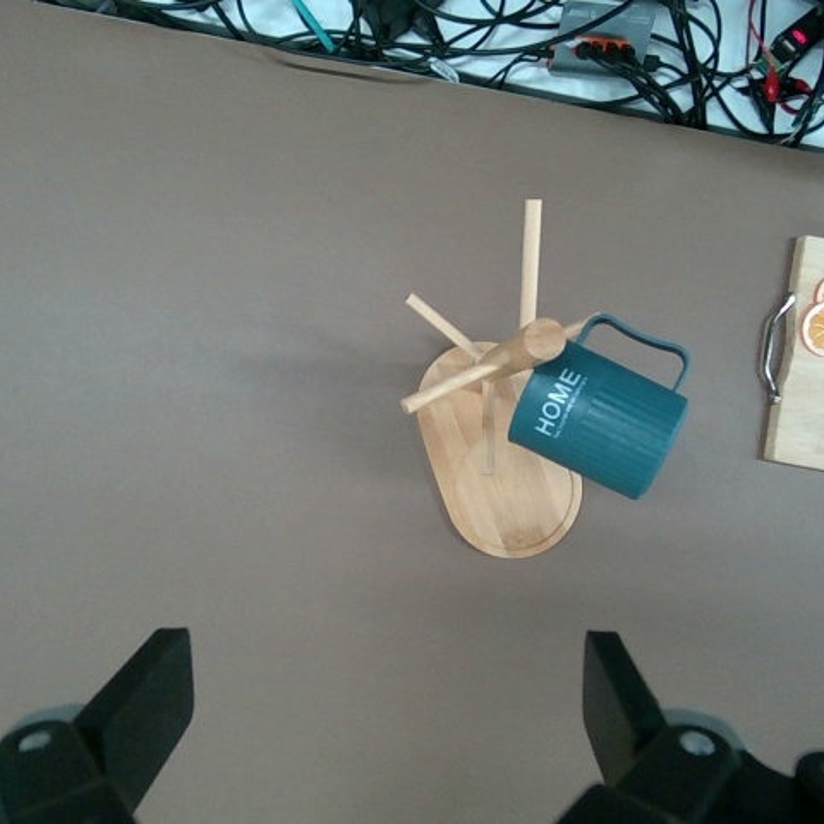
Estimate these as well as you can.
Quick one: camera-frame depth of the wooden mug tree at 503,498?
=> ~659 millimetres.
